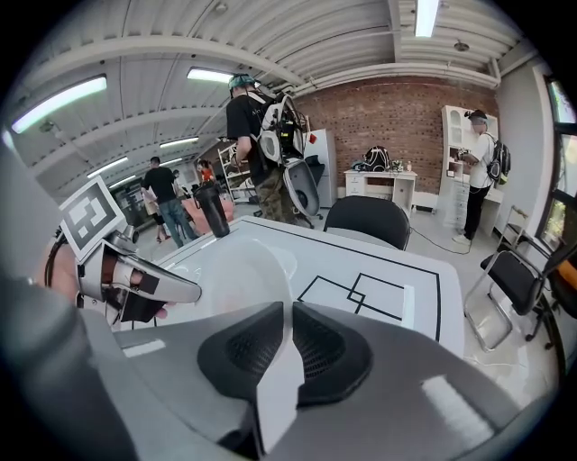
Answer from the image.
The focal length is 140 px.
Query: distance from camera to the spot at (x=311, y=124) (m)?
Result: Along the camera's viewing axis, the spot at (x=311, y=124) is 2.49 m out.
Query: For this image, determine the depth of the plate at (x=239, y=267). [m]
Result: The range from the camera to the plate at (x=239, y=267) is 0.15 m.
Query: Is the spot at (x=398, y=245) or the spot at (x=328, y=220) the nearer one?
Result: In the comparison between the spot at (x=398, y=245) and the spot at (x=328, y=220), the closer to the camera is the spot at (x=398, y=245).
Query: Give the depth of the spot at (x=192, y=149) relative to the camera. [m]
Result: The range from the camera to the spot at (x=192, y=149) is 4.40 m.
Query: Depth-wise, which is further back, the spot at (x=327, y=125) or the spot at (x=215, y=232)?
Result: Between the spot at (x=215, y=232) and the spot at (x=327, y=125), the one that lies farther from the camera is the spot at (x=327, y=125).
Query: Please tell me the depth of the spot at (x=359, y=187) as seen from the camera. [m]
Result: The camera sees the spot at (x=359, y=187) at a depth of 2.17 m.
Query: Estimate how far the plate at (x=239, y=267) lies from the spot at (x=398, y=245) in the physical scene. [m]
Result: The distance separating the spot at (x=398, y=245) and the plate at (x=239, y=267) is roughly 0.64 m.
